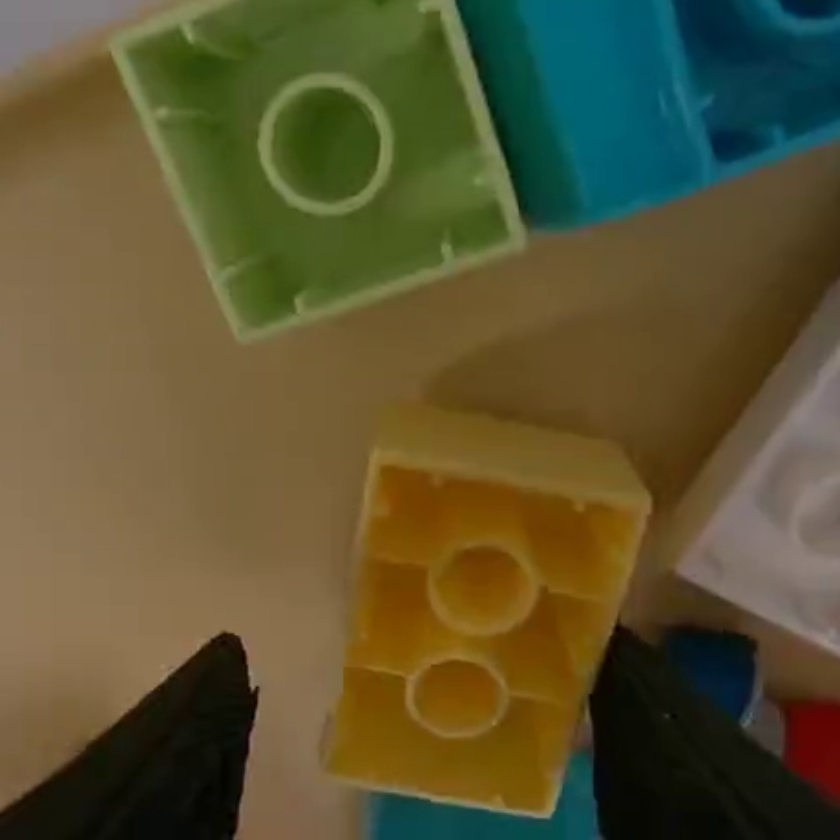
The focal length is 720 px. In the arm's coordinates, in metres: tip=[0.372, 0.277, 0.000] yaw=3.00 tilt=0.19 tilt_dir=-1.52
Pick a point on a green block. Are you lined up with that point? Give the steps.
Green block: pixel (325, 147)
Spot straight below the gripper: (421, 667)
Error right in the picture ≈ -0.010 m
Error up in the picture ≈ 0.065 m
Picture right, in the arm's axes = (cos(yaw), sin(yaw)) = (cos(3.00), sin(3.00)) = (-0.990, 0.141)
Picture up, in the arm's axes = (-sin(yaw), cos(yaw)) = (-0.141, -0.990)
Move = error right × picture right + error up × picture up = -0.010 × (-0.990, 0.141) + 0.065 × (-0.141, -0.990) = (0.001, -0.066) m
Target = tip + move = (0.372, 0.277) + (0.001, -0.066) = (0.373, 0.211) m
Length of the move = √(0.001² + (-0.066)²) = 0.066 m
Lined up (within 0.02 m)? 0.066 ≥ 0.02, so no
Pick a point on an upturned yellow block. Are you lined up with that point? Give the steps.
Upturned yellow block: pixel (484, 588)
Spot straight below the gripper: (421, 667)
Error right in the picture ≈ 0.008 m
Error up in the picture ≈ 0.014 m
Picture right, in the arm's axes = (cos(yaw), sin(yaw)) = (cos(3.00), sin(3.00)) = (-0.990, 0.141)
Picture up, in the arm's axes = (-sin(yaw), cos(yaw)) = (-0.141, -0.990)
Move = error right × picture right + error up × picture up = 0.008 × (-0.990, 0.141) + 0.014 × (-0.141, -0.990) = (-0.010, -0.013) m
Target = tip + move = (0.372, 0.277) + (-0.010, -0.013) = (0.362, 0.264) m
Length of the move = √((-0.010)² + (-0.013)²) = 0.016 m
Lined up (within 0.02 m)? 0.016 < 0.02, so yes
